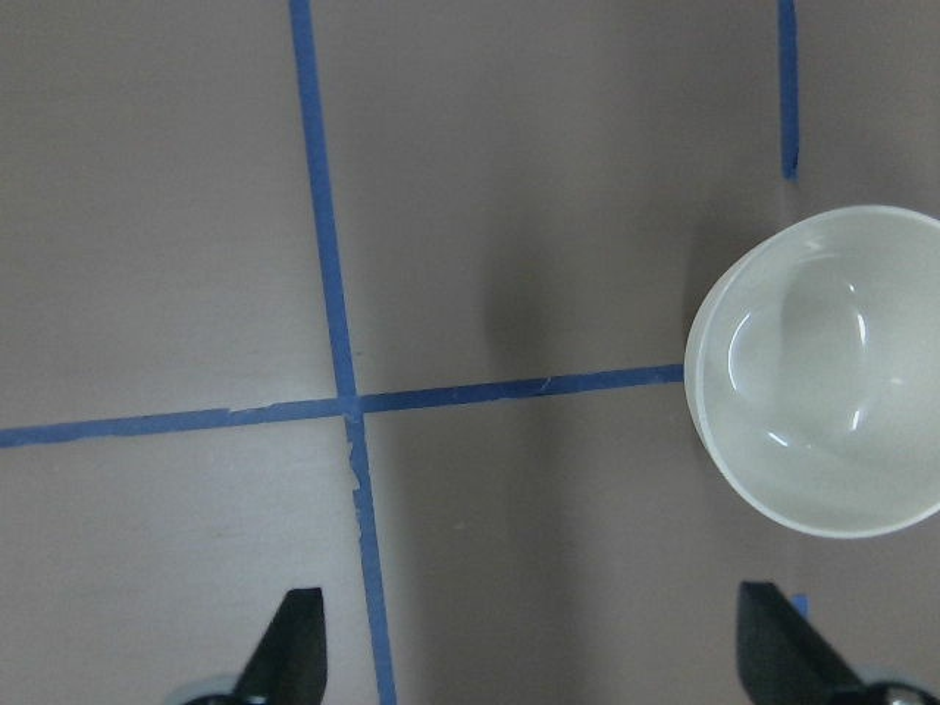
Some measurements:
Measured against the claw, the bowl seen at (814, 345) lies right.
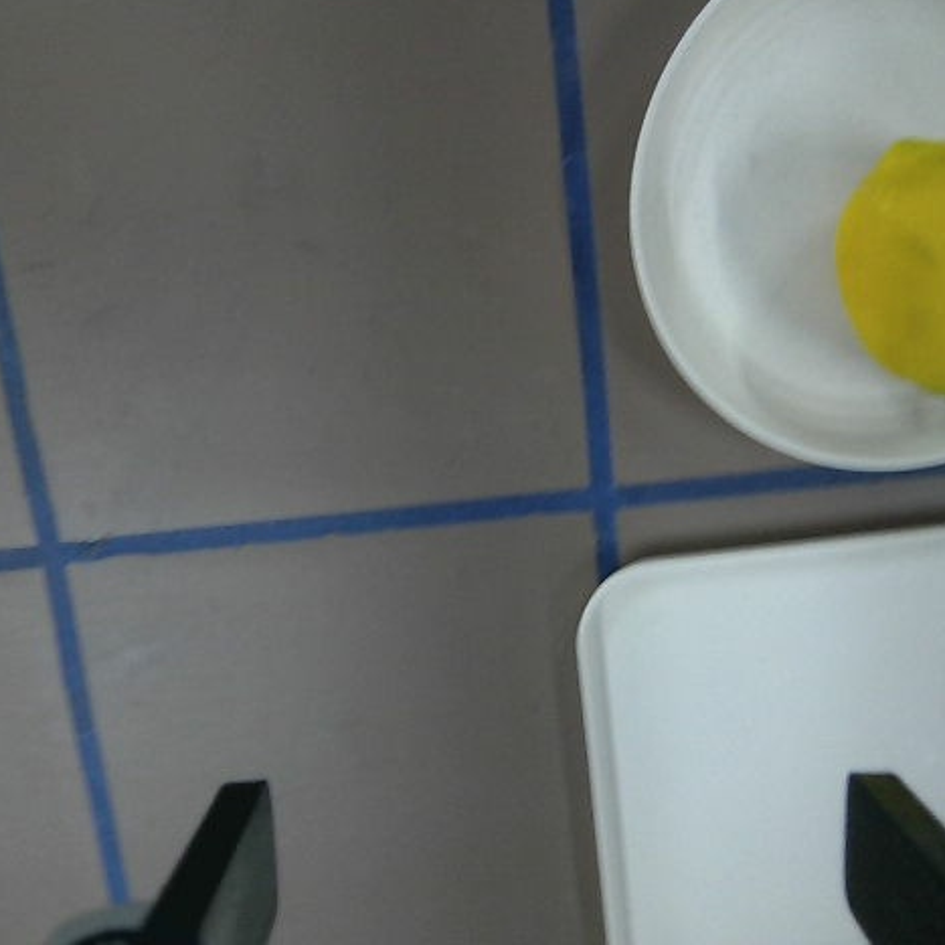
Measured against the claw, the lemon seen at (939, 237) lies right.
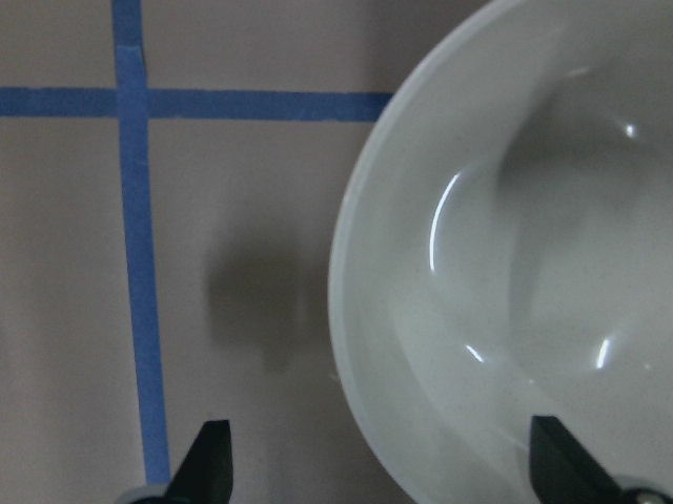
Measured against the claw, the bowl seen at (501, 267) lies right.
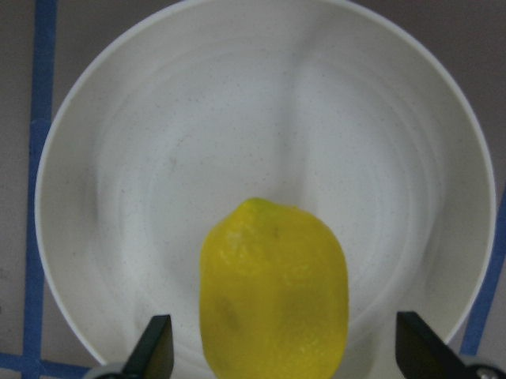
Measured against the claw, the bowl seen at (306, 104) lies right.
